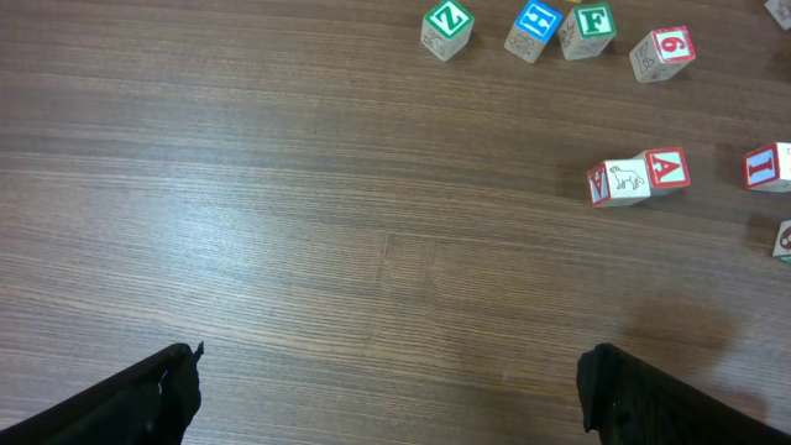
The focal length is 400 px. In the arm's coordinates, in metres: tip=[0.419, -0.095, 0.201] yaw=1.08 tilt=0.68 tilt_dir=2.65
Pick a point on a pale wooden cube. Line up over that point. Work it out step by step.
Pale wooden cube: at (619, 187)
Spot straight below the gripper: (394, 330)
Offset right in the picture ≈ 0.162 m
Offset up in the picture ≈ 0.102 m
Picture right, in the arm's axes = (cos(yaw), sin(yaw)) = (cos(1.08), sin(1.08)) = (0.471, 0.882)
Picture up, in the arm's axes = (-sin(yaw), cos(yaw)) = (-0.882, 0.471)
Move = offset right * picture right + offset up * picture up = 0.162 * (0.471, 0.882) + 0.102 * (-0.882, 0.471) = (-0.014, 0.191) m
Goal = tip + move = (0.419, -0.095) + (-0.014, 0.191) = (0.405, 0.096) m
Distance to move = sqrt((-0.014)^2 + 0.191^2) = 0.192 m
Lined up already (within 0.02 m)? 0.192 >= 0.02, so no
